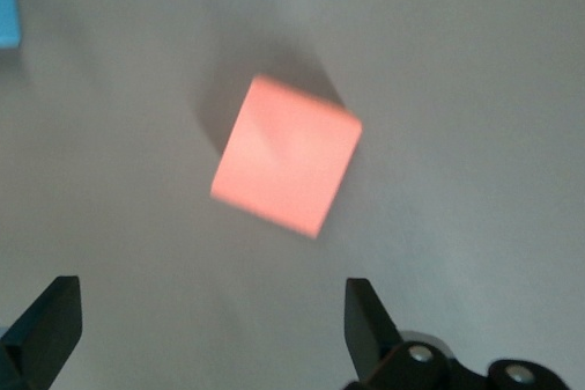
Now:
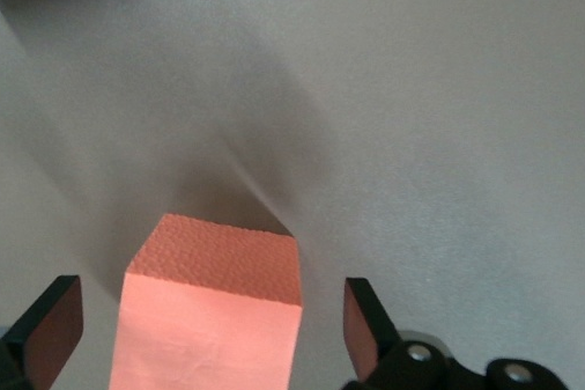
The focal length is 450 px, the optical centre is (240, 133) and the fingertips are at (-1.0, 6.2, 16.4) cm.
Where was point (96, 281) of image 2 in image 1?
[200, 126]
